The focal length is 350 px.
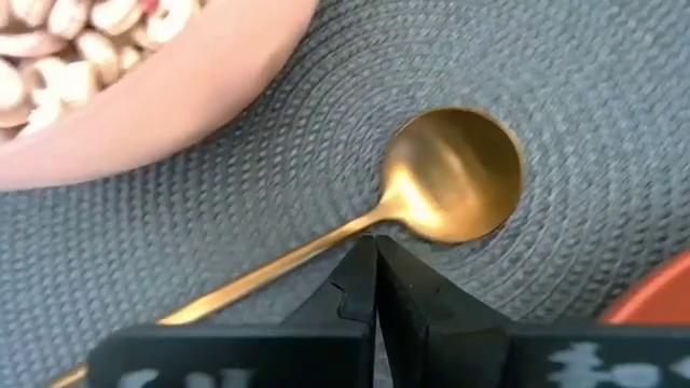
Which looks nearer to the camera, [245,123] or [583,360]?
[583,360]

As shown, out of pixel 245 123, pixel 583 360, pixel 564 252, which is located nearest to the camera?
pixel 583 360

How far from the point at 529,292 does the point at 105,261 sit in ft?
0.456

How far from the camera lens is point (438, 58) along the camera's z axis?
11.6 centimetres

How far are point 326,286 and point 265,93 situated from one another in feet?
0.260

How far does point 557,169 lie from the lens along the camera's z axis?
0.106m

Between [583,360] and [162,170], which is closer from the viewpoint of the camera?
[583,360]

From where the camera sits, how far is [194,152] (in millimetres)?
124

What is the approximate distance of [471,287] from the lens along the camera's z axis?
0.340ft

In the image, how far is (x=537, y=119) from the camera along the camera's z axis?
0.109 meters

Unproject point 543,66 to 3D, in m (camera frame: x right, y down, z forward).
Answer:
(0.064, -0.040, 0.111)

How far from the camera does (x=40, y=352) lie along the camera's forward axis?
11.7 cm

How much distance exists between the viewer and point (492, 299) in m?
0.102

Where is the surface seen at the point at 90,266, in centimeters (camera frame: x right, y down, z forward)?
(-8.9, 2.6, 12.1)

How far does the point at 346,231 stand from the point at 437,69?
0.061 meters

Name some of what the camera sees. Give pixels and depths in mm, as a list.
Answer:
- thin golden spoon [453, 171]: 111 mm

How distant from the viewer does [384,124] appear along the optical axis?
0.116 meters

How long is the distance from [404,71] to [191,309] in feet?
0.347
